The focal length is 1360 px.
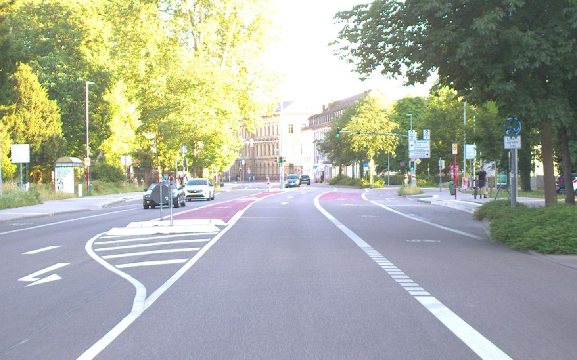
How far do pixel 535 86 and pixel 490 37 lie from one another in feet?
4.79

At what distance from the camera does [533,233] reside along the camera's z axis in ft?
90.4

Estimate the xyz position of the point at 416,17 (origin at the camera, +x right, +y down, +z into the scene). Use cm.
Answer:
(307, -386, 3242)

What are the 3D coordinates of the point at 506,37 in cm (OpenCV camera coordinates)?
(482, -314, 3002)

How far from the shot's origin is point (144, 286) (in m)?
18.2

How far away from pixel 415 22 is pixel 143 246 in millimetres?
9735

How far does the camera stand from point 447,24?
3131 centimetres

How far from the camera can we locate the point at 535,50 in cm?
2841

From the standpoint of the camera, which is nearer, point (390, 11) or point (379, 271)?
point (379, 271)

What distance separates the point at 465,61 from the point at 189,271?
14836 mm

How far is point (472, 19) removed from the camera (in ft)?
99.6

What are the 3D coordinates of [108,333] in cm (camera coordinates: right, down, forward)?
(-170, 144, 1281)

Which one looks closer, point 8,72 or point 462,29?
point 462,29

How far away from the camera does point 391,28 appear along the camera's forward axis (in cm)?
3045

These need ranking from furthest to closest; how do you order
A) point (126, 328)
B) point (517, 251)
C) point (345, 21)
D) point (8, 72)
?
point (8, 72)
point (345, 21)
point (517, 251)
point (126, 328)

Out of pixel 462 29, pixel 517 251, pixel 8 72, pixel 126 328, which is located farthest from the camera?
pixel 8 72

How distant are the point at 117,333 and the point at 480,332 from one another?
3495 millimetres

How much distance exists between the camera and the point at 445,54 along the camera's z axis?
29.4 meters

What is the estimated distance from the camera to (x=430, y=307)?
15562 millimetres

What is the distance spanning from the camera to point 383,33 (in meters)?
30.3

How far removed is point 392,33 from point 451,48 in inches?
122

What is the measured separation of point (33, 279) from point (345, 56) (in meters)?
13.0
